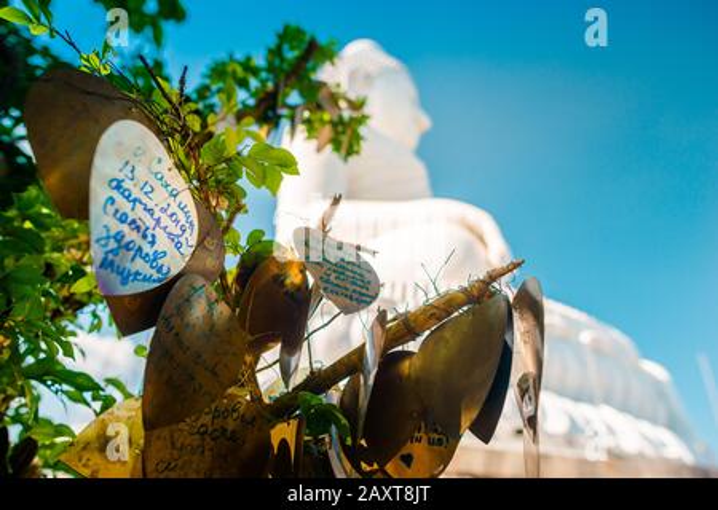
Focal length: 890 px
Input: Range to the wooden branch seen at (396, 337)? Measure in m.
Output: 0.571 meters
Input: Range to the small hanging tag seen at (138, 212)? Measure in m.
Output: 0.517 meters
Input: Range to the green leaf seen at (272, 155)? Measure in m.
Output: 0.624 meters
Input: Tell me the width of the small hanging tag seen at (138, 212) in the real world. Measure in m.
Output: 0.061 meters
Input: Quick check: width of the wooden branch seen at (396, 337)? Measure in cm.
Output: 1.6 centimeters
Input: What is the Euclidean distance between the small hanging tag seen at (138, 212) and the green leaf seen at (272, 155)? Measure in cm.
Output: 13.4 centimeters
